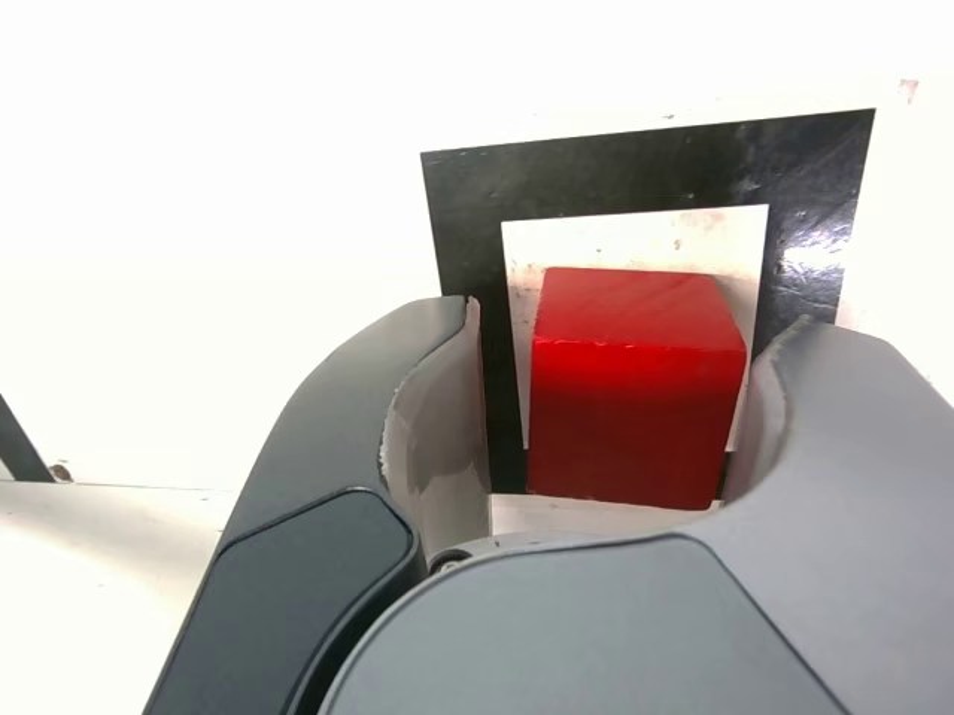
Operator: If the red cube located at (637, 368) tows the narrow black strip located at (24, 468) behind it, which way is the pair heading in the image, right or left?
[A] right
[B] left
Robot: [A] right
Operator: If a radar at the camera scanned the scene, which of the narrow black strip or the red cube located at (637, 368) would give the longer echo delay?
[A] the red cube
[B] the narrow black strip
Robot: [B] the narrow black strip
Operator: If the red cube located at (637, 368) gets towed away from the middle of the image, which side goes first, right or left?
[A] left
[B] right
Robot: [B] right
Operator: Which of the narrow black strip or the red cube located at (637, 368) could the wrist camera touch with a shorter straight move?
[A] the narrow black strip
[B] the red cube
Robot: [B] the red cube
